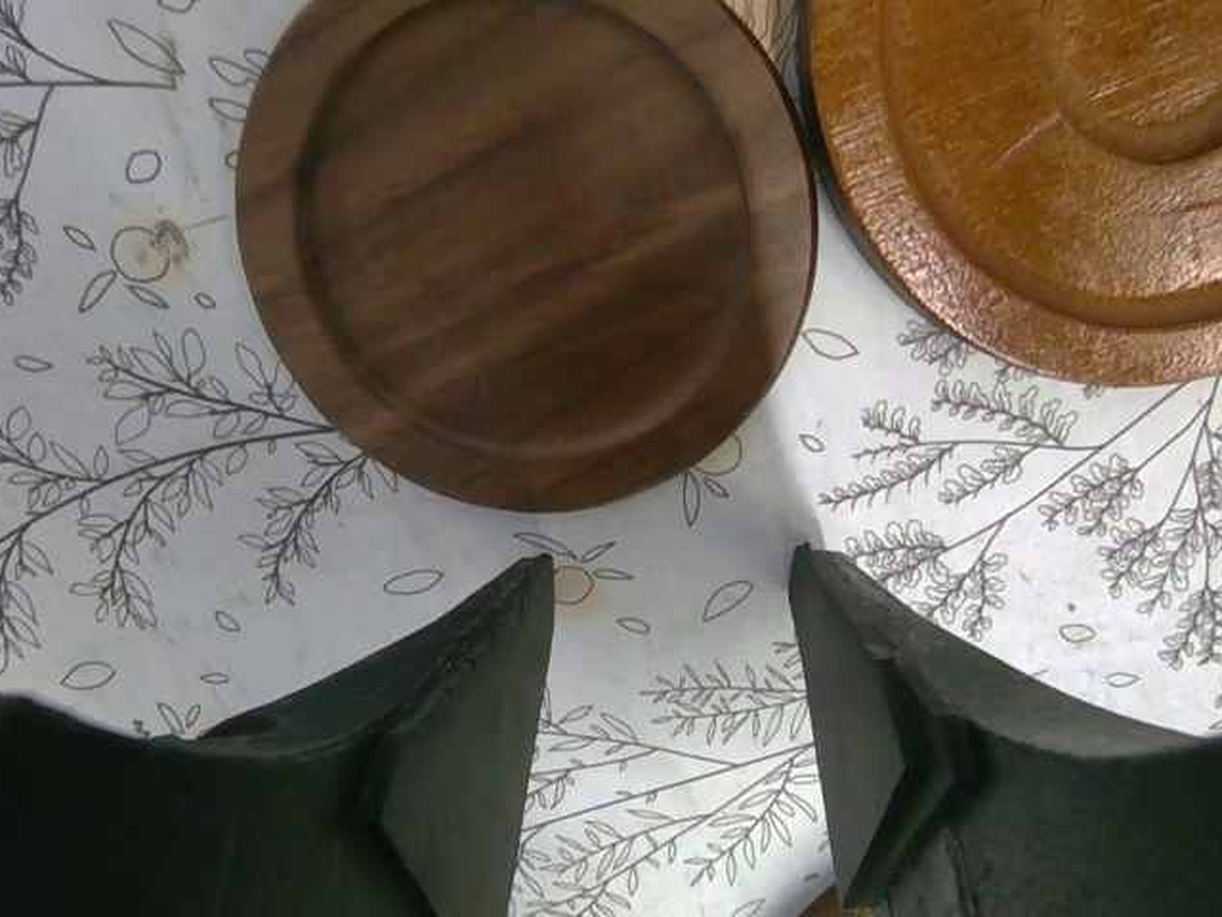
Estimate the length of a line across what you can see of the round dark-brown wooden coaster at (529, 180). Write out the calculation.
Physical size ≈ 8.8 cm
Opposite edges: (243, 255), (812, 255)
Size in the image = 812 − 243 = 569 px
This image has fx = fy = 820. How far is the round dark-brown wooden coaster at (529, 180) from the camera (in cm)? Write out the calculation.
Depth = focal length × physical size / size in the image = 820 × 8.8 / 569 = 12.7 cm
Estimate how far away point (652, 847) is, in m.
0.172
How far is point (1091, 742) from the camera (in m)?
0.062
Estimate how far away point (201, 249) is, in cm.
13.2
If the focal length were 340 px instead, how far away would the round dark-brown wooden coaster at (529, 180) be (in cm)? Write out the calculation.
Depth = focal length × physical size / size in the image = 340 × 8.8 / 569 = 5.3 cm
